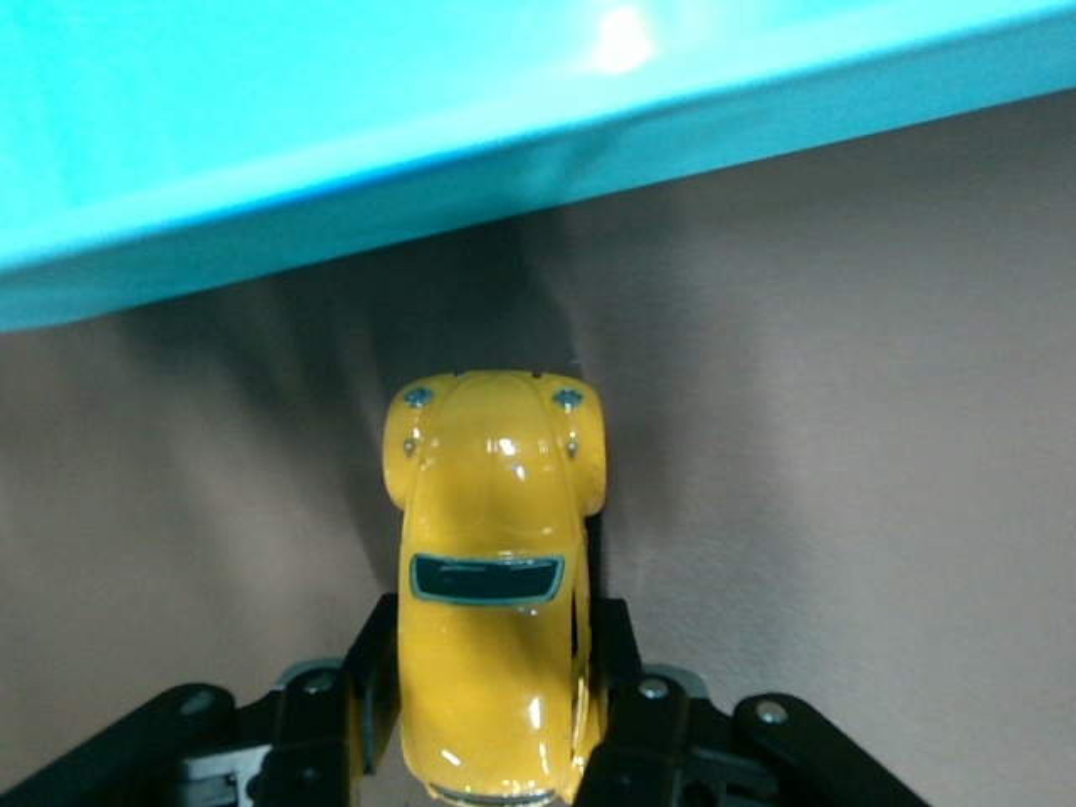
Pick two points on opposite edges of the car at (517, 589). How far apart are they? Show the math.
Actual size: about 4.0 cm
Opposite edges: (399, 589), (589, 589)
Apparent size = 589 - 399 = 190 px
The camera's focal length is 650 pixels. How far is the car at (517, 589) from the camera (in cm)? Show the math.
Depth = focal length * actual size / apparent size = 650 * 4.0 / 190 = 13.7 cm
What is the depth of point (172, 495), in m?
0.172
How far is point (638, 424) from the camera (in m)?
0.160
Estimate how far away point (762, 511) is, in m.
0.161
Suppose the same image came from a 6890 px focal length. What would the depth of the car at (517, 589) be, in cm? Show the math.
Depth = focal length * actual size / apparent size = 6890 * 4.0 / 190 = 145.1 cm
